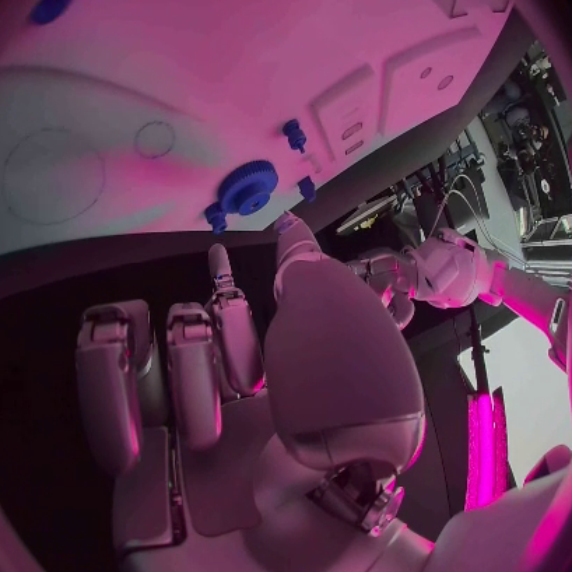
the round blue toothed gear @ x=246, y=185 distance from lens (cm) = 15.6
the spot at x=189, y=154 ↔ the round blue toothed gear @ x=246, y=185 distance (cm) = 6.1
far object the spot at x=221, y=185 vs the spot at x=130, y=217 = spot at x=221, y=185
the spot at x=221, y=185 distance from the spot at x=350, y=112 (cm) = 12.3
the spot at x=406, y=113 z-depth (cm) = 15.8
